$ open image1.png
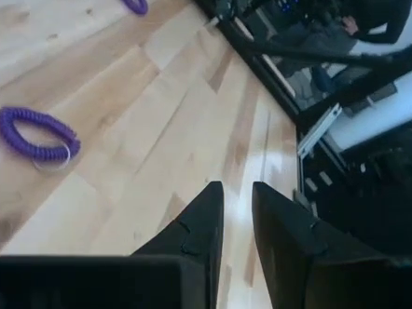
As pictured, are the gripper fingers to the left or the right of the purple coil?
right
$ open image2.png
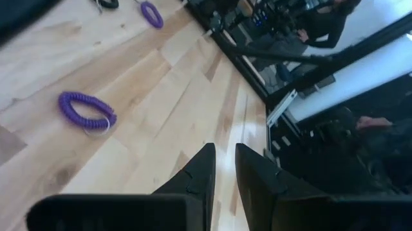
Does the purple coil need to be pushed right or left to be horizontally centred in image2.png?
right
